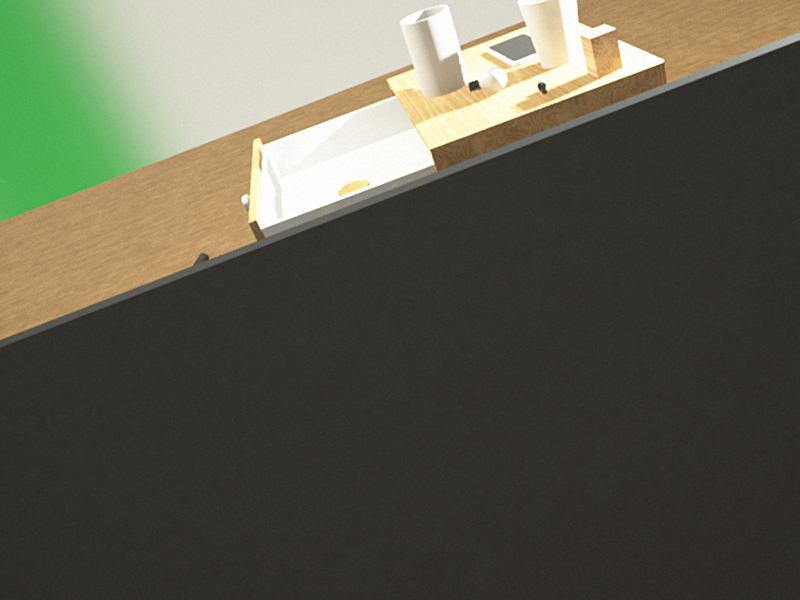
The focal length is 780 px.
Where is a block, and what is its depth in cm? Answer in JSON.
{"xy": [601, 51], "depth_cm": 102.0}
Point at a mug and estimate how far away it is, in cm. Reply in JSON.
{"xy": [435, 51], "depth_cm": 116.0}
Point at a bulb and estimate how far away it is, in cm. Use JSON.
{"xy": [489, 80], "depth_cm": 110.4}
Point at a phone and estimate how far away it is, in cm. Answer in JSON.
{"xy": [515, 50], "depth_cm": 124.4}
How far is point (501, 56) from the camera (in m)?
1.25
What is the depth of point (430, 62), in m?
1.17
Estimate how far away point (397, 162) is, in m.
1.28
